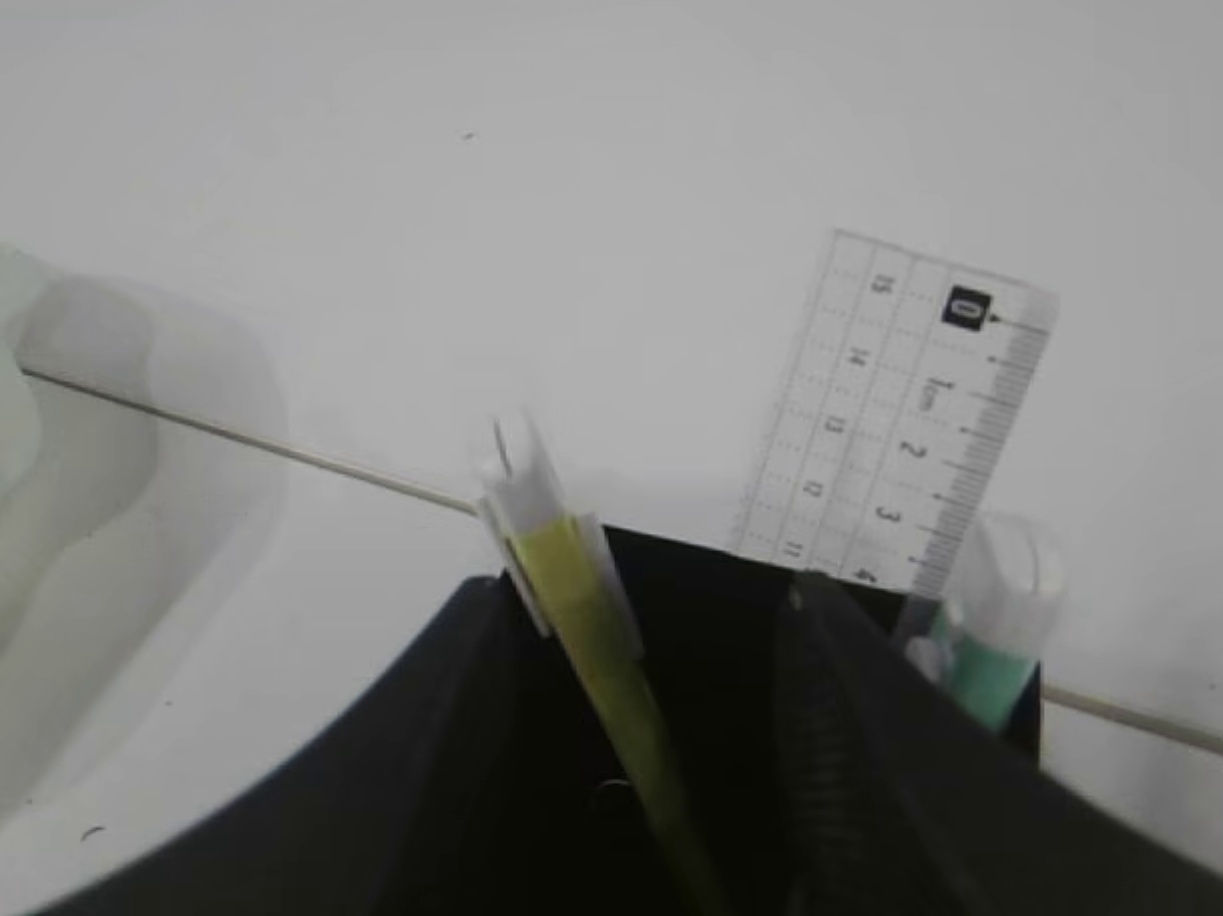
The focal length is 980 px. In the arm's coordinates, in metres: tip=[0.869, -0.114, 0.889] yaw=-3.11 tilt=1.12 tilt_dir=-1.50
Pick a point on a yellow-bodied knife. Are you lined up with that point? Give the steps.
Yellow-bodied knife: pixel (597, 637)
Going straight down, the gripper lands at: (655, 718)
Gap right in the picture ≈ -0.007 m
Gap up in the picture ≈ 0.006 m
Picture right, in the arm's axes = (cos(yaw), sin(yaw)) = (cos(-3.11), sin(-3.11)) = (-1.000, -0.032)
Picture up, in the arm's axes = (-sin(yaw), cos(yaw)) = (0.032, -1.000)
Move = gap right × picture right + gap up × picture up = -0.007 × (-1.000, -0.032) + 0.006 × (0.032, -1.000) = (0.007, -0.006) m
Goal = tip + move = (0.869, -0.114) + (0.007, -0.006) = (0.876, -0.120) m
Length of the move = √(0.007² + (-0.006)²) = 0.009 m
Lined up (within 0.02 m)? 0.009 < 0.02, so yes
